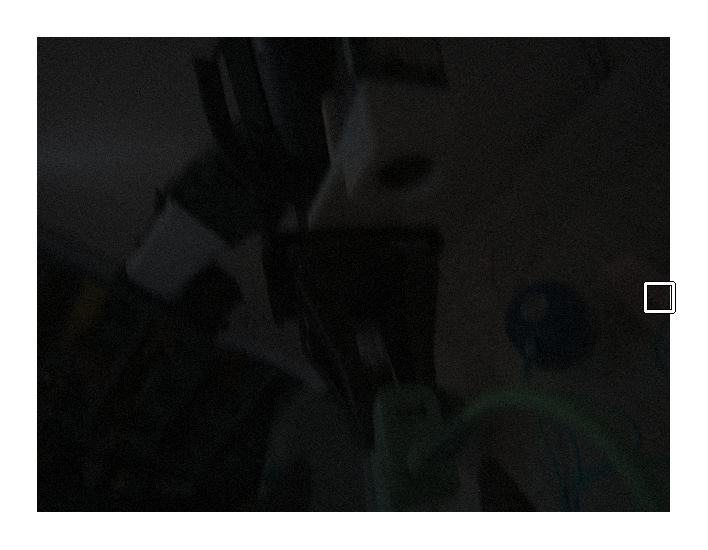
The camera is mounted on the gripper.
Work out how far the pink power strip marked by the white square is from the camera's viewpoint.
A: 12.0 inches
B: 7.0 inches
A: 12.0 inches

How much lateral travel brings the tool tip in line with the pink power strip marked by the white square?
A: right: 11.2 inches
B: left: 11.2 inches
A: right: 11.2 inches

